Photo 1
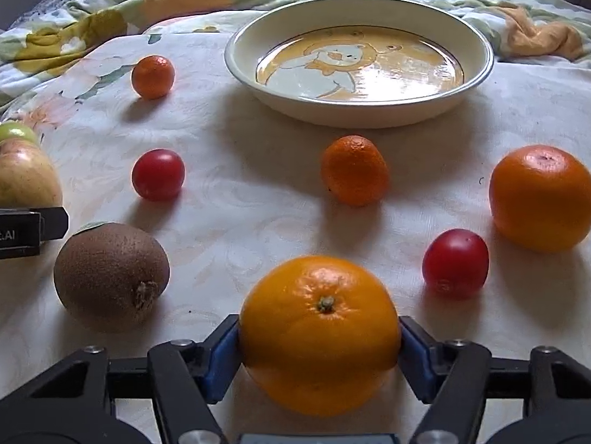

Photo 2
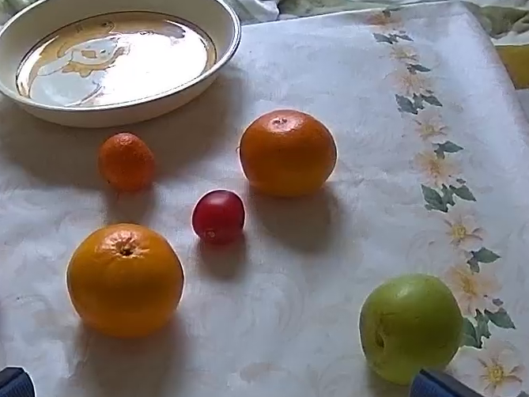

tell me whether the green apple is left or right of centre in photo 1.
Left.

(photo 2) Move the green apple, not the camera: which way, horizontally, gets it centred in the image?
Left.

